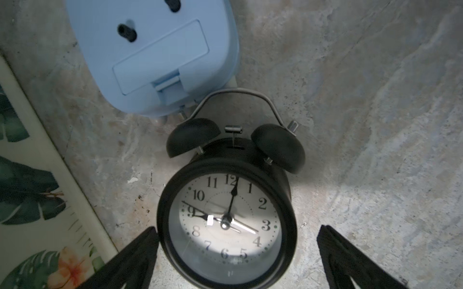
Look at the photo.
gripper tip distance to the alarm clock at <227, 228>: 0.7 cm
